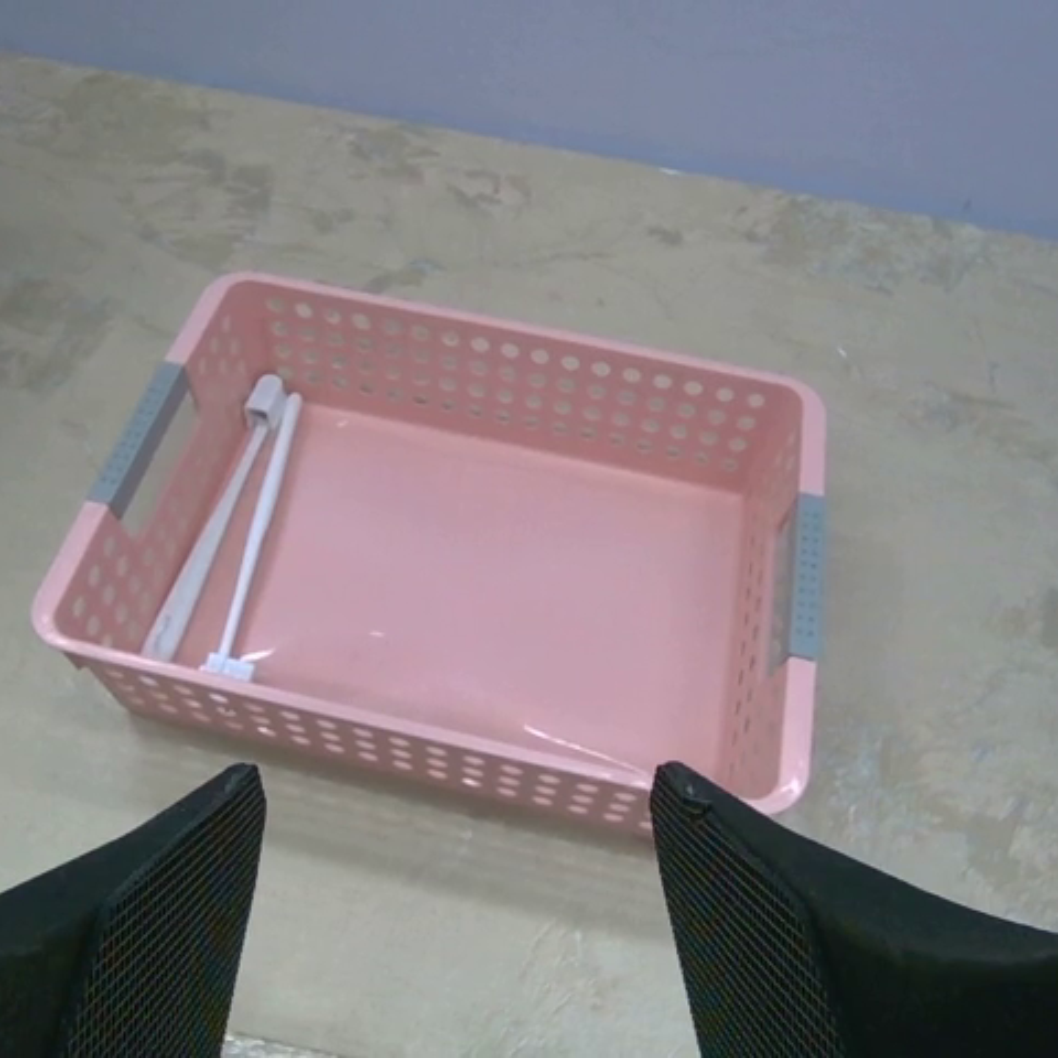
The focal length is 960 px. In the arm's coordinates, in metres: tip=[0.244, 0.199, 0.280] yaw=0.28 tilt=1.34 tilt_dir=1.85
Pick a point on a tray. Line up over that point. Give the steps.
Tray: pixel (530, 618)
Spot straight below the gripper: (460, 1028)
Error right in the image ~ 0.035 m
Error up in the image ~ 0.178 m
Image right, in the arm's axes = (cos(yaw), sin(yaw)) = (cos(0.28), sin(0.28)) = (0.961, 0.276)
Image up, in the arm's axes = (-sin(yaw), cos(yaw)) = (-0.276, 0.961)
Move = error right * image right + error up * image up = 0.035 * (0.961, 0.276) + 0.178 * (-0.276, 0.961) = (-0.015, 0.181) m
Target = tip + move = (0.244, 0.199) + (-0.015, 0.181) = (0.229, 0.380) m
Distance to move = sqrt((-0.015)**2 + 0.181**2) = 0.182 m
Lined up before moving (within 0.02 m)? 0.182 >= 0.02, so no
